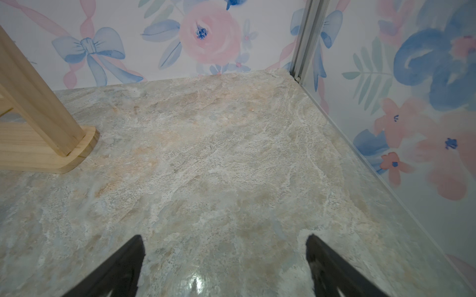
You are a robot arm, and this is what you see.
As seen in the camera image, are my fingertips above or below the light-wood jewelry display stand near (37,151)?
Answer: below
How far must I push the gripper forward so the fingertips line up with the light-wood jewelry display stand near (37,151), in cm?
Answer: 17.0 cm
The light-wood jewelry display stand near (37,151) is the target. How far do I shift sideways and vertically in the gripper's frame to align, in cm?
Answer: left: 30.5 cm, down: 3.3 cm
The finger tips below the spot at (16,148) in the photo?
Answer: yes
